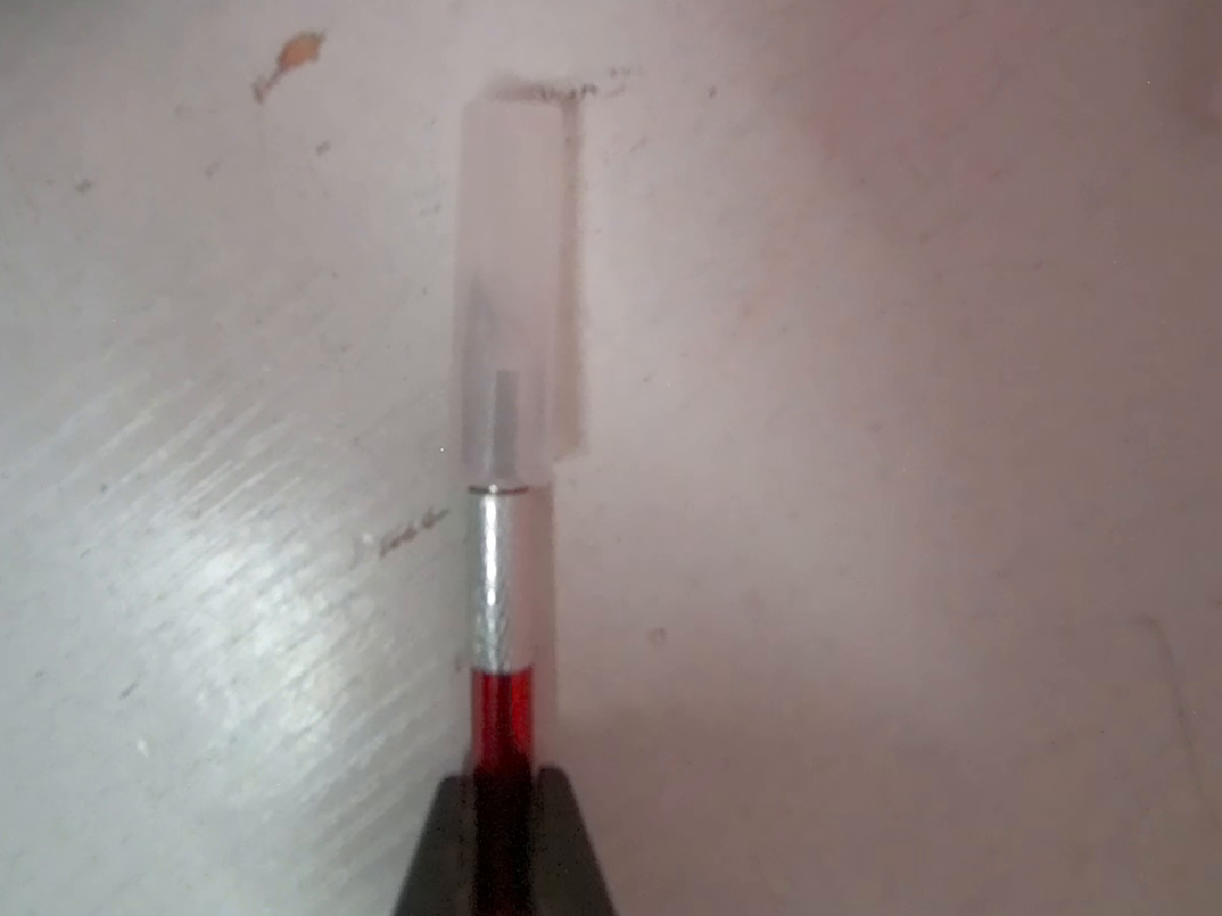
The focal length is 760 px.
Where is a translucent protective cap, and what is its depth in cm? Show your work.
Position in the image: (514, 156)
Edges: (456, 289), (562, 292)
Size in the image = sqrt((562 - 456)^2 + (292 - 289)^2) = 106 px
Real size ≈ 1.3 cm
Distance = focal length * real size / size in the image = 760 * 1.3 / 106 = 9.3 cm
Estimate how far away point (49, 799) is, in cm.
10.0
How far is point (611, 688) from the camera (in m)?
0.098
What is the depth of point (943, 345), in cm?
9.3
